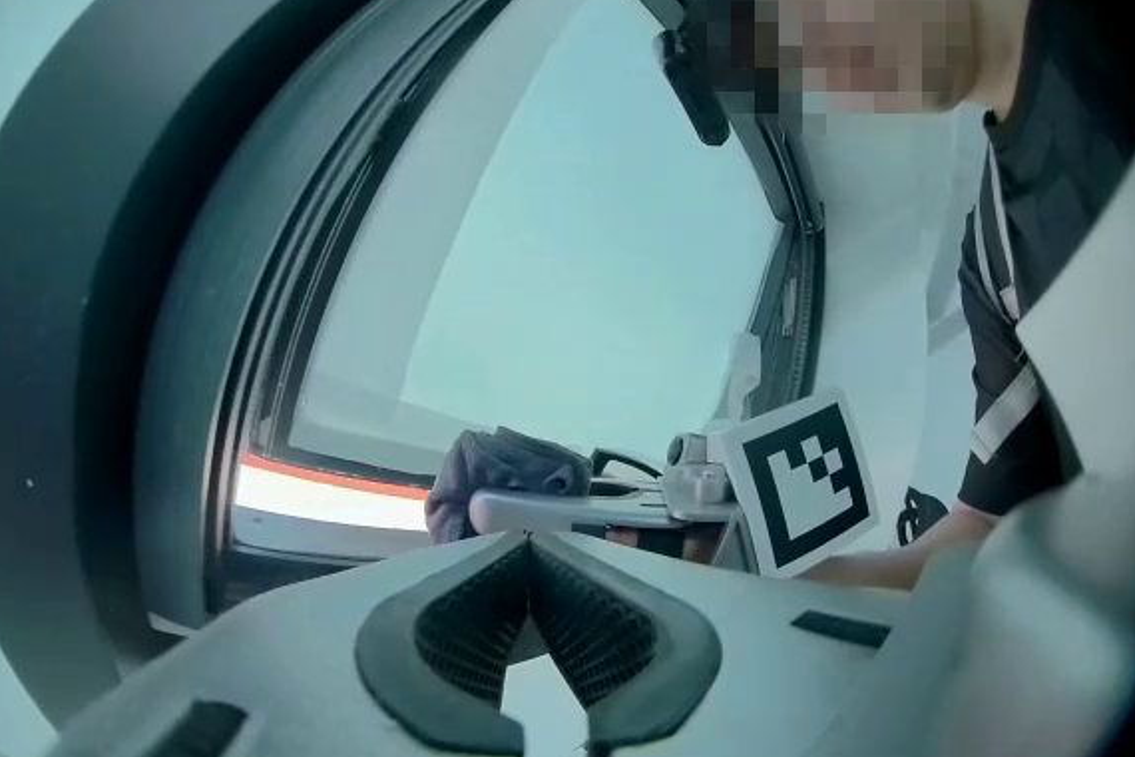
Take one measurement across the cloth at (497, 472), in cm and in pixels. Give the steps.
Physical size: about 8.0 cm
Edges: (429, 498), (565, 448)
Apparent size = sqrt((565 - 429)^2 + (498 - 448)^2) = 145 px
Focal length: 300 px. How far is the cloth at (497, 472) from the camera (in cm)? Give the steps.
Depth = focal length * physical size / apparent size = 300 * 8.0 / 145 = 16.6 cm
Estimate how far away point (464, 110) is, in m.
0.231
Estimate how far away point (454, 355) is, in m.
0.308
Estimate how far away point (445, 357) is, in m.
0.303
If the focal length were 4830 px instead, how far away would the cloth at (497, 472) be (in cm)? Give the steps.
Depth = focal length * physical size / apparent size = 4830 * 8.0 / 145 = 266.5 cm
